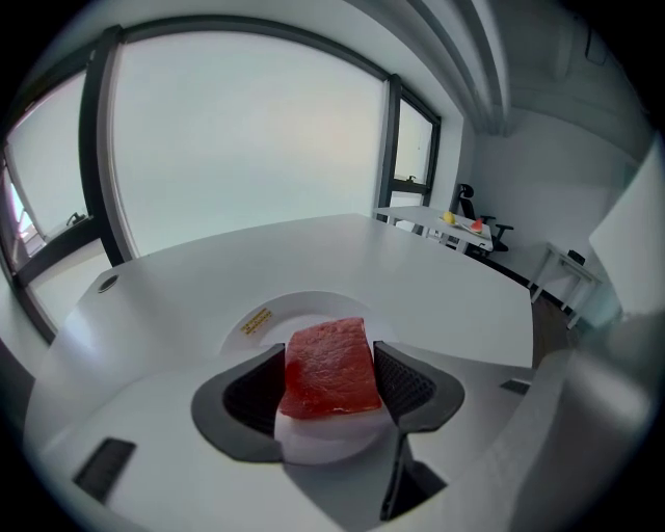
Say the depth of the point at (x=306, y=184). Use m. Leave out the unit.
0.804

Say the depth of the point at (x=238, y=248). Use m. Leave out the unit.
0.314

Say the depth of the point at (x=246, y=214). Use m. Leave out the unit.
0.689

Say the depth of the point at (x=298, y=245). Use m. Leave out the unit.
0.338

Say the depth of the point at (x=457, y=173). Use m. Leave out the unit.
1.272

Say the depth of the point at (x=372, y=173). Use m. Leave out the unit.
1.050

